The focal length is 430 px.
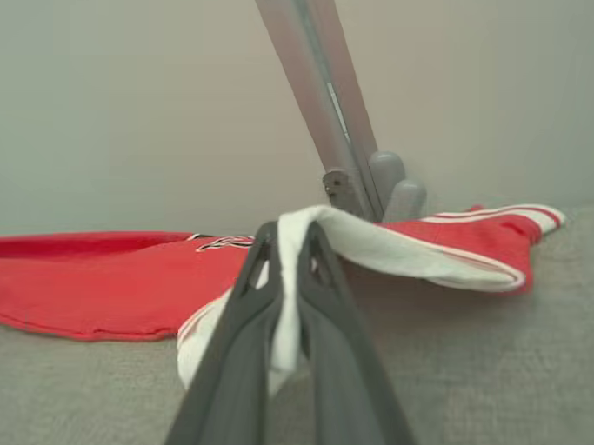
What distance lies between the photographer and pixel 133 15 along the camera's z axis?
0.412 m

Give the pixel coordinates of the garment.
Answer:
[83,279]

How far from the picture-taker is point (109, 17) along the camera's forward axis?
417 millimetres

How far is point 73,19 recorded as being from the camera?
425mm

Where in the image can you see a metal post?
[310,52]

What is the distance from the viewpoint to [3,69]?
484mm

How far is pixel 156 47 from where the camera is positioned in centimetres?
43.4
